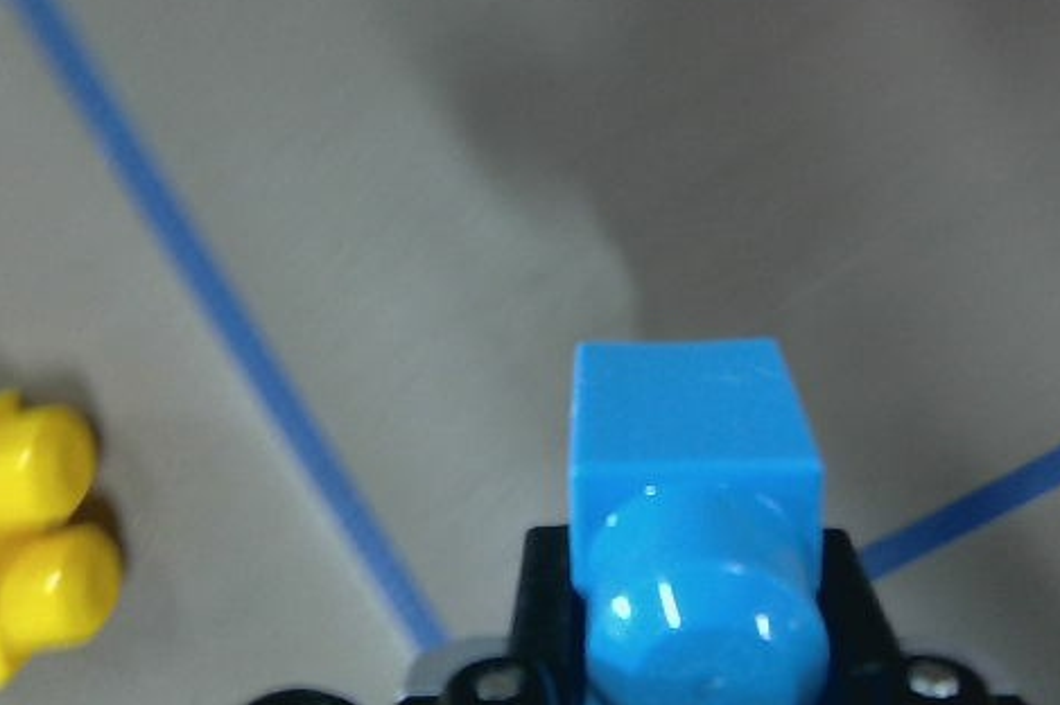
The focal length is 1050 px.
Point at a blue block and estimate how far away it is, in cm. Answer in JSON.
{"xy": [697, 477], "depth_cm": 13.0}
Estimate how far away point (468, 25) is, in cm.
27.1
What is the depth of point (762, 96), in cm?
27.0
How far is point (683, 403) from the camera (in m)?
0.15
